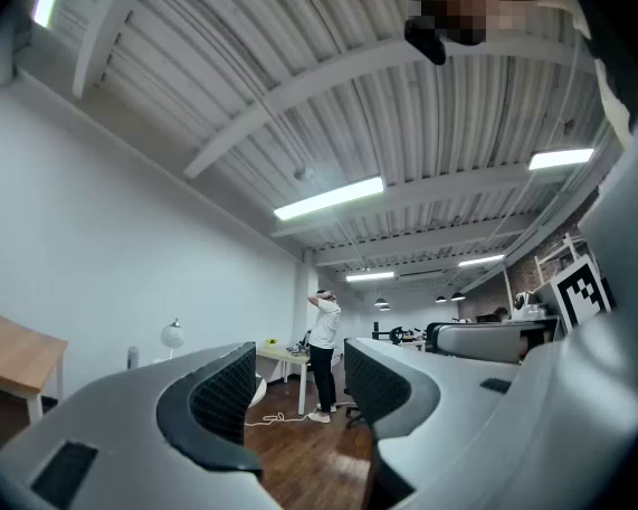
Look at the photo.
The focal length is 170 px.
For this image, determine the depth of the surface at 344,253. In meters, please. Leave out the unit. 4.28
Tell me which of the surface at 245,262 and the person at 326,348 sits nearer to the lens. person at 326,348
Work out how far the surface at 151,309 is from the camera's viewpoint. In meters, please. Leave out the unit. 1.25
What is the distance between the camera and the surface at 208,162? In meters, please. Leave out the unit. 1.47
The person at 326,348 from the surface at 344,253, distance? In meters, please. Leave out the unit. 2.66
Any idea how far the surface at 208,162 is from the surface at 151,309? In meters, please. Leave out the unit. 1.70
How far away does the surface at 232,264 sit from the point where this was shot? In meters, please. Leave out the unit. 2.43
